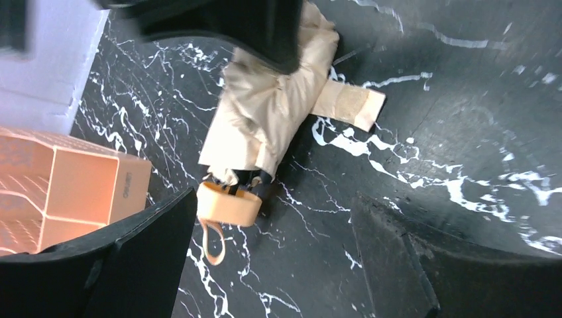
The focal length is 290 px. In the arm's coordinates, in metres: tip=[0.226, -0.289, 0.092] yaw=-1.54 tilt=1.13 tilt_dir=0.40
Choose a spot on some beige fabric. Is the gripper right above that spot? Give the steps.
Beige fabric: pixel (270, 99)
Where the gripper would land: (337, 197)
Offset right in the picture ≈ -0.029 m
Offset up in the picture ≈ 0.068 m
Picture right, in the arm's axes = (cos(yaw), sin(yaw)) = (cos(-1.54), sin(-1.54)) = (0.031, -1.000)
Picture up, in the arm's axes = (-sin(yaw), cos(yaw)) = (1.000, 0.031)
Move = offset right * picture right + offset up * picture up = -0.029 * (0.031, -1.000) + 0.068 * (1.000, 0.031) = (0.067, 0.031) m
Target = tip + move = (0.226, -0.289) + (0.067, 0.031) = (0.293, -0.258) m
Distance to move = sqrt(0.067^2 + 0.031^2) = 0.074 m
Lined up (within 0.02 m)? 0.074 >= 0.02, so no
